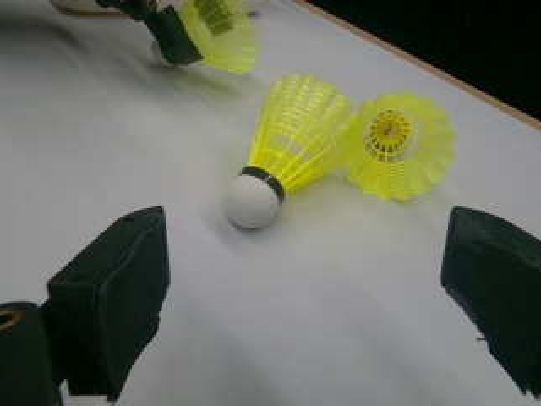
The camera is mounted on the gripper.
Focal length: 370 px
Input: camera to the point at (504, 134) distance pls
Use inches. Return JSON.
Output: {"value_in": 13.4}
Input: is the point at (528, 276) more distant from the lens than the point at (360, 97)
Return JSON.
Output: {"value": false}
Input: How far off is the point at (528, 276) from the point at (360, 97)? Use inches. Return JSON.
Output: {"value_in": 11.4}
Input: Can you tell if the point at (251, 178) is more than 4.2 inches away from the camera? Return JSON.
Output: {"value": true}
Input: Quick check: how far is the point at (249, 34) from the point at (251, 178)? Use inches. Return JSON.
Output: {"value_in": 5.7}
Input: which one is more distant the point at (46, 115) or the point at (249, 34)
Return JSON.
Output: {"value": "point at (249, 34)"}
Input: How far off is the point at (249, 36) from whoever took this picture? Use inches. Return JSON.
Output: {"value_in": 10.5}
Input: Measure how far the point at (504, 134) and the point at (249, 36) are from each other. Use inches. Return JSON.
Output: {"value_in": 10.0}
